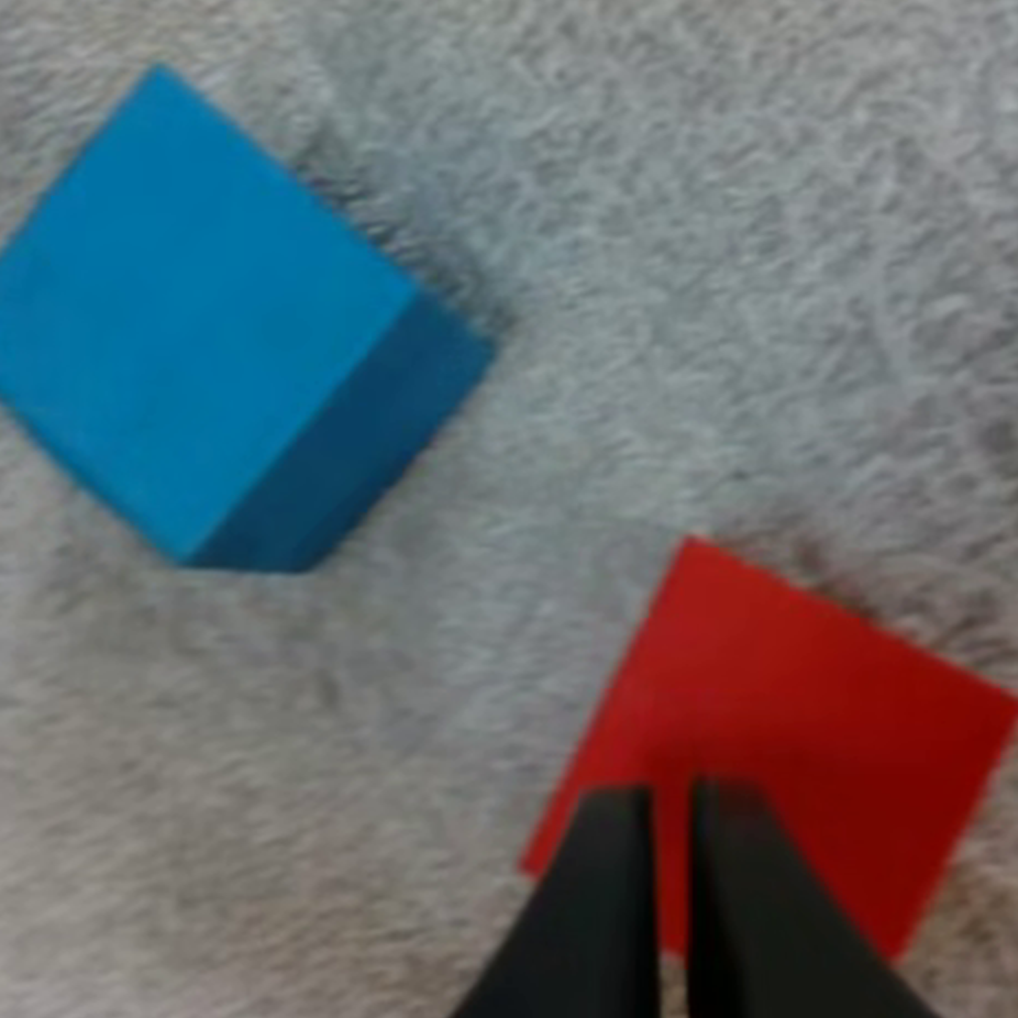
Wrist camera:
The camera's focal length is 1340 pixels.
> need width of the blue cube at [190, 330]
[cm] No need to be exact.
Close to 5 cm.
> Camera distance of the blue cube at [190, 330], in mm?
The camera is 138 mm from the blue cube at [190, 330].
